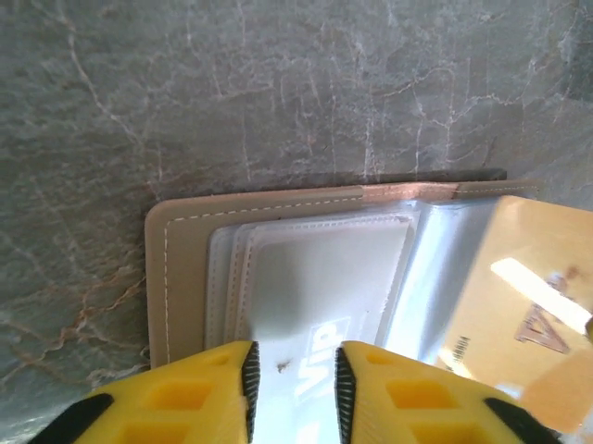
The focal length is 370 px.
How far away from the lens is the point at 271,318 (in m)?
0.09

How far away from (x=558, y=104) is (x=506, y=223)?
69mm

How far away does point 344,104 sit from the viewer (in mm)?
92

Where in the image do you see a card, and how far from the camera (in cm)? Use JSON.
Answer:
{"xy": [519, 278], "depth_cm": 11.8}

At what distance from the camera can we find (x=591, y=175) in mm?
201

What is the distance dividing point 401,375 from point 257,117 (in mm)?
62

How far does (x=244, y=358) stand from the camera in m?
0.08

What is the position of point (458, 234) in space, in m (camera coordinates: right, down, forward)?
(0.058, 0.004, 0.127)

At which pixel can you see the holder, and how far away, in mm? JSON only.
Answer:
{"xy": [177, 278], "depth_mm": 82}

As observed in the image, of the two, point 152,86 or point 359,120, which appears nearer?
point 152,86

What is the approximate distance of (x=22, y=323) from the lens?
72mm

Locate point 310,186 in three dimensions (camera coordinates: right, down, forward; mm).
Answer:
(5, -10, 97)

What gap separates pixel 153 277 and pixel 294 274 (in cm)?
3.3

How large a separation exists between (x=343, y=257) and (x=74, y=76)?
72 mm

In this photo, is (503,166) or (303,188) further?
(503,166)

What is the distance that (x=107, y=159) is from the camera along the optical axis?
0.07m

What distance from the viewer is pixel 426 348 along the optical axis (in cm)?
14.5

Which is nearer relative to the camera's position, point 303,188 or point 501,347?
point 303,188

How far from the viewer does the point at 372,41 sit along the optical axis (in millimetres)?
89
